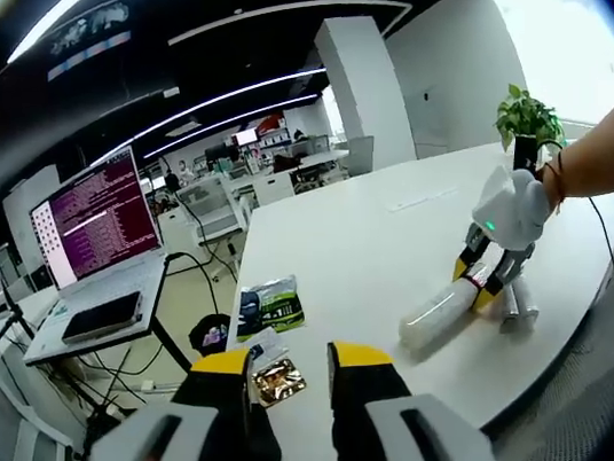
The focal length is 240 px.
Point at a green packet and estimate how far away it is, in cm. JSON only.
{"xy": [269, 302], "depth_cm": 44.0}
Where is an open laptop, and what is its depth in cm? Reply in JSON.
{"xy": [92, 228], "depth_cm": 39.9}
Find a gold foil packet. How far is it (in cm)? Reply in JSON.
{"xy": [277, 383], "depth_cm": 26.7}
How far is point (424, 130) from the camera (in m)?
3.214
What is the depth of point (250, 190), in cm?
270.7
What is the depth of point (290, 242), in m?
0.688
